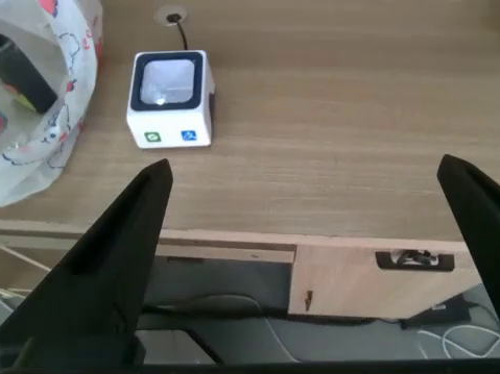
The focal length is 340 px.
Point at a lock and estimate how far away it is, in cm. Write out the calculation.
Pixel: (414, 259)
Edge pixels: (376, 259), (453, 261)
Size in pixels = sqrt((453 - 376)**2 + (261 - 259)**2) = 77 px
Real size ~ 10.8 cm
Depth = focal length * real size / size in pixels = 340 * 10.8 / 77 = 47.7 cm
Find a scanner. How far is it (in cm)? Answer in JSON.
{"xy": [169, 96], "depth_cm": 40.9}
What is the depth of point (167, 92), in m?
0.412
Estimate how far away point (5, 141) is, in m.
0.427
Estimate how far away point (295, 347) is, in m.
1.000
